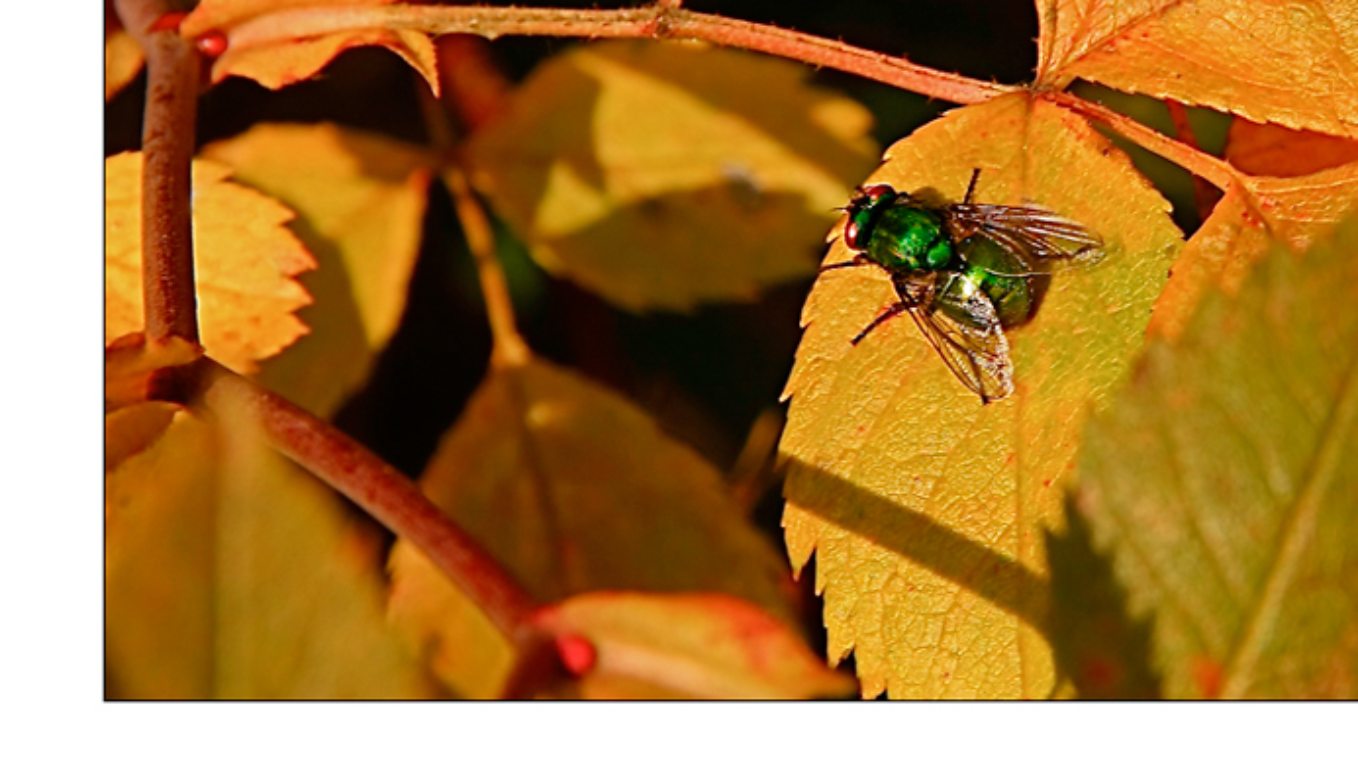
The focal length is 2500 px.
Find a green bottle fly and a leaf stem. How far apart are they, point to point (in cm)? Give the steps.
Green bottle fly: pixel (963, 271), depth ≈ 10.4 cm
Leaf stem: pixel (612, 28), depth ≈ 10.4 cm
Gap across the image ≈ 1.8 cm
Depth gap = 10.4 - 10.4 = 0.0 cm
Straight-line distance = √(gap across the image² + depth gap²) = √(1.8² + 0.0²) = 1.8 cm
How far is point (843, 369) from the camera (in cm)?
10.1
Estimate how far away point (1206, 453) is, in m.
0.085
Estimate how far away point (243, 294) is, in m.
0.114
